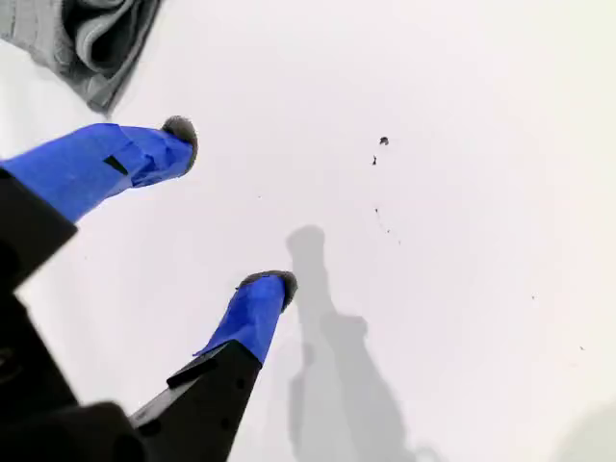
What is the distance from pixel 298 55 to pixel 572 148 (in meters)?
0.124

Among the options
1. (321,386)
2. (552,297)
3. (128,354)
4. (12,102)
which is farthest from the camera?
(12,102)

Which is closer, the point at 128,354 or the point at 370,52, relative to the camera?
the point at 370,52

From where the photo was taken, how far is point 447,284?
158 millimetres

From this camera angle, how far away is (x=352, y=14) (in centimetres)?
19.0

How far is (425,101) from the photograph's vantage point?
17.1 cm

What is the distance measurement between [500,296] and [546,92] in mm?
70

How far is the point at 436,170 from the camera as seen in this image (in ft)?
0.544

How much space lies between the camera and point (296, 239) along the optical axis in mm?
201

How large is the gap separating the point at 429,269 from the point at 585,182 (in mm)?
57

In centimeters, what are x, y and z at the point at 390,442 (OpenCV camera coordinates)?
(2.9, 7.9, 16.3)

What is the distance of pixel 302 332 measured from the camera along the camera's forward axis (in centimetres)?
19.3

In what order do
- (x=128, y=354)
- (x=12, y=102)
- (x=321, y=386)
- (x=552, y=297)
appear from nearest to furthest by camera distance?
(x=552, y=297) → (x=321, y=386) → (x=128, y=354) → (x=12, y=102)

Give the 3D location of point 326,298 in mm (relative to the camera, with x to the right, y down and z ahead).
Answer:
(7, 29, 187)

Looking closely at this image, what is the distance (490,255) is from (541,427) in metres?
0.056

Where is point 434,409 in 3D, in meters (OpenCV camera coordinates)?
(0.044, 0.063, 0.155)

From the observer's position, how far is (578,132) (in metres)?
0.139

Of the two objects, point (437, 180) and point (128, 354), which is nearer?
point (437, 180)

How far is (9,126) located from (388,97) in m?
0.364

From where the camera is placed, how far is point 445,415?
0.500 ft

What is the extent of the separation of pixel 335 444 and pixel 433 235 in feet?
0.306

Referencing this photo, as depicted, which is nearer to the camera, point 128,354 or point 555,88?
point 555,88

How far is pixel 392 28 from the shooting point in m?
0.180
